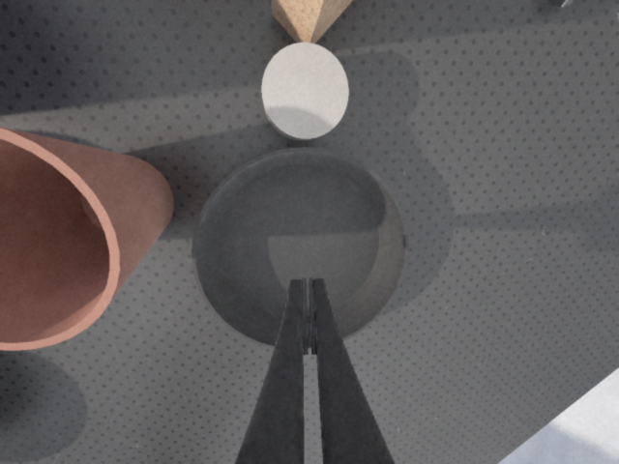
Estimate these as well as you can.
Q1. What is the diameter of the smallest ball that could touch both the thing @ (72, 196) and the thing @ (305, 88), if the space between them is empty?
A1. 67 mm

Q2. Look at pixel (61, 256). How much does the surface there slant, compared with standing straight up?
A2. 8 deg

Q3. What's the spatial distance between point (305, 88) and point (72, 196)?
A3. 141 mm

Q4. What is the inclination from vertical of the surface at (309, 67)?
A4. 90 deg

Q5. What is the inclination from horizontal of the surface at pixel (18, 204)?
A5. 82 deg

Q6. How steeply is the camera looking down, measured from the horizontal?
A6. 72 deg

